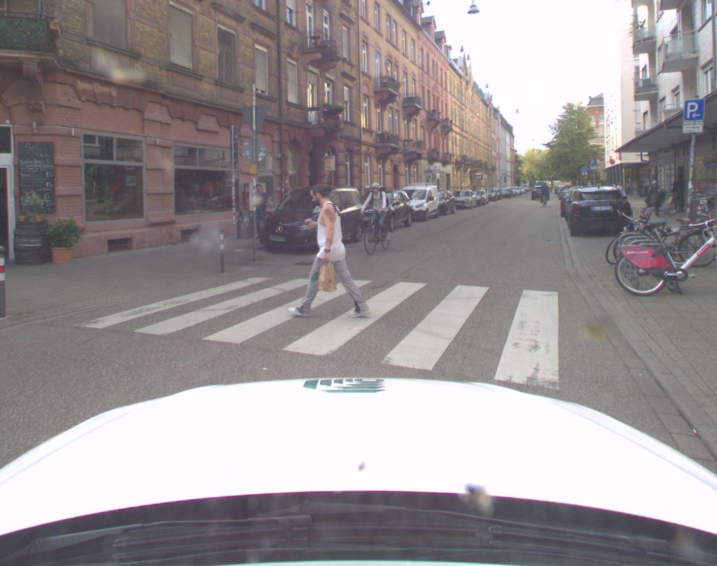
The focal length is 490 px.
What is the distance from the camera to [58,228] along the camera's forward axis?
10.9 meters

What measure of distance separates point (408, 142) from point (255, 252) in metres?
28.3

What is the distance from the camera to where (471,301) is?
7.00 m

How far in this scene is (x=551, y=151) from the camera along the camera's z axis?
64400 millimetres

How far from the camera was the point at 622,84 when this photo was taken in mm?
42384

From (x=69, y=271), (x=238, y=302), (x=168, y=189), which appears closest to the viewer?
(x=238, y=302)

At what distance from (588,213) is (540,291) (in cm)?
939

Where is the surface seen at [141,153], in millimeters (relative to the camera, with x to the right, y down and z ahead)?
(-6141, -3580, 13199)

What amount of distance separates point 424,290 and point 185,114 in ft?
35.5

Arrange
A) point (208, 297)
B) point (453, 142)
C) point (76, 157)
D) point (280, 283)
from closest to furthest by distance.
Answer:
point (208, 297) → point (280, 283) → point (76, 157) → point (453, 142)

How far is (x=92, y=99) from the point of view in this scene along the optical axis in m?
11.5

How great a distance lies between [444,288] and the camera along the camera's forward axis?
7.96 meters

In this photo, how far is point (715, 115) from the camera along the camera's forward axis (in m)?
15.1

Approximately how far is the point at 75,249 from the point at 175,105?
5476 millimetres

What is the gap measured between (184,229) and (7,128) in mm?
5690

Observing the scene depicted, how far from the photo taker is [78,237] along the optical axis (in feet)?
36.1

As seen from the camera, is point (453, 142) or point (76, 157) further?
point (453, 142)

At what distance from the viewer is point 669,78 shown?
23.7 metres

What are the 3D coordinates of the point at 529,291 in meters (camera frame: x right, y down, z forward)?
(2.54, 0.09, 7.72)

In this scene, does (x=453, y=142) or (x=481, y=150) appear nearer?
(x=453, y=142)

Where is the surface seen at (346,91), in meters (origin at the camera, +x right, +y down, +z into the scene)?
(-0.78, -10.79, 26.81)

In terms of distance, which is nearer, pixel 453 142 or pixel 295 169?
pixel 295 169

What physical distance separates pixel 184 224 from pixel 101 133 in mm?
4001
